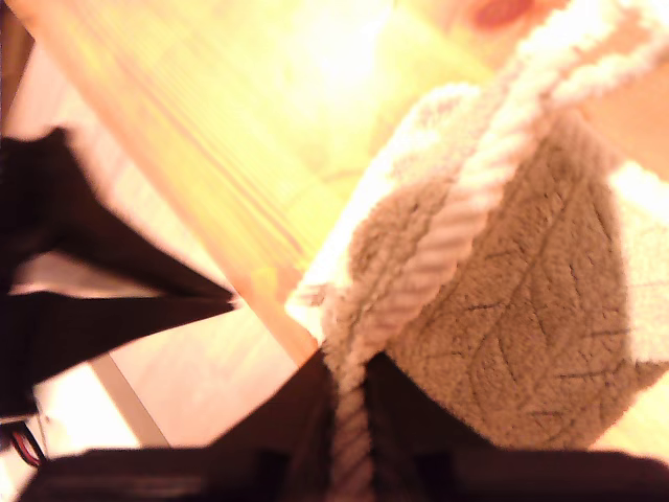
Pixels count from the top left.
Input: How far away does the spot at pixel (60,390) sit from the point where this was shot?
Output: about 352 millimetres
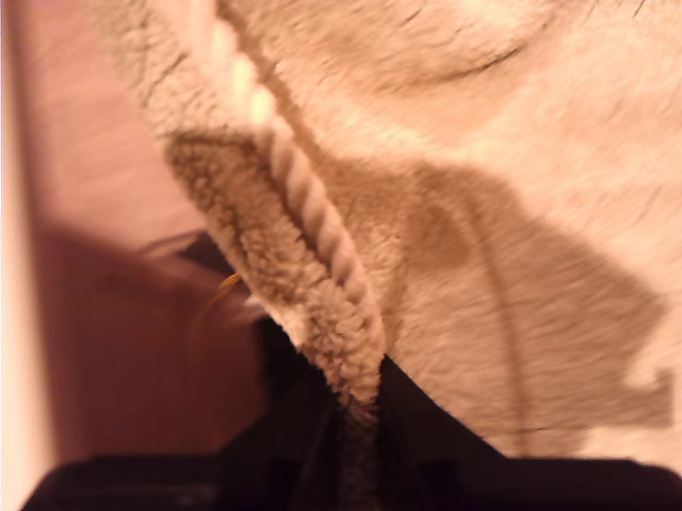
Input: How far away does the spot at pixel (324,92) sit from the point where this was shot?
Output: about 179 millimetres
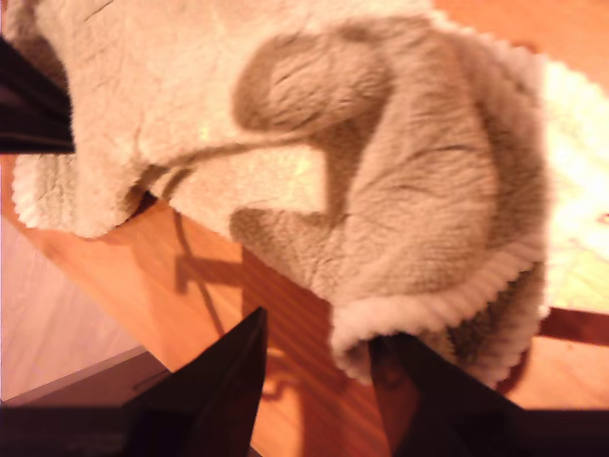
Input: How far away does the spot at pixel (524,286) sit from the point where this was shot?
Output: about 136 millimetres
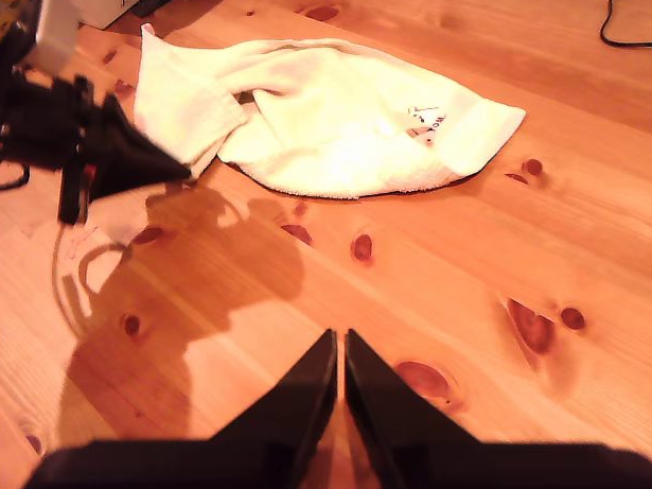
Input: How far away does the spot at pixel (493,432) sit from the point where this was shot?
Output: about 286 millimetres
